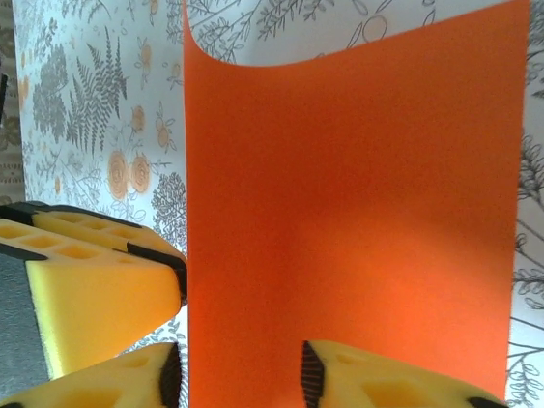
[request] is the gripper right of the orange paper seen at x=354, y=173
[reply] Nope.
[request] How should the TCP move vertically in its camera image, up or down, to point straight at the orange paper?
[reply] up
[request] From the tips of the fingers, how far forward along the approach axis is the orange paper in cm? No need to be exact.
[reply] 7
